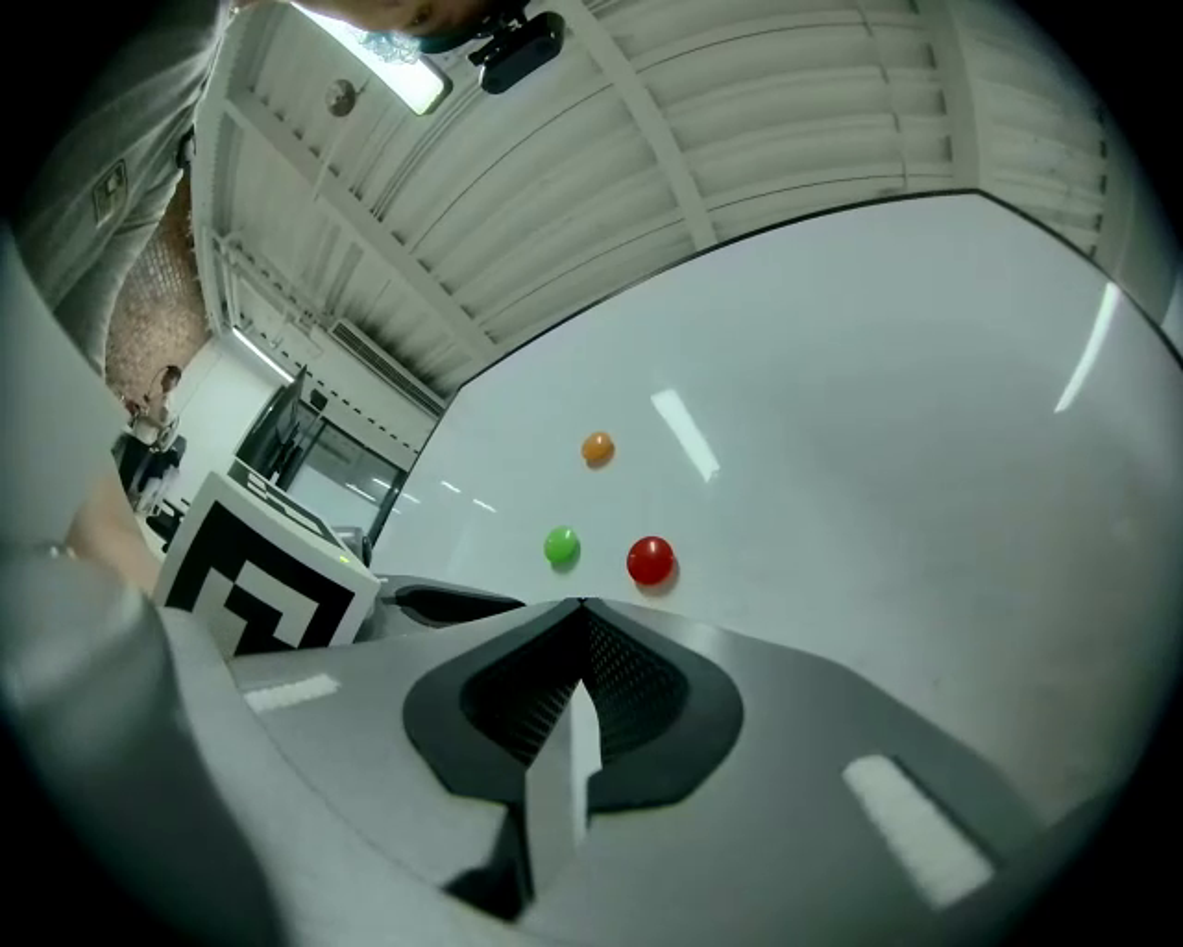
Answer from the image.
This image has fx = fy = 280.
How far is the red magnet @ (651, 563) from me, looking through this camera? 6.2 inches
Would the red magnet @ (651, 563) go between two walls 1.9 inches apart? yes
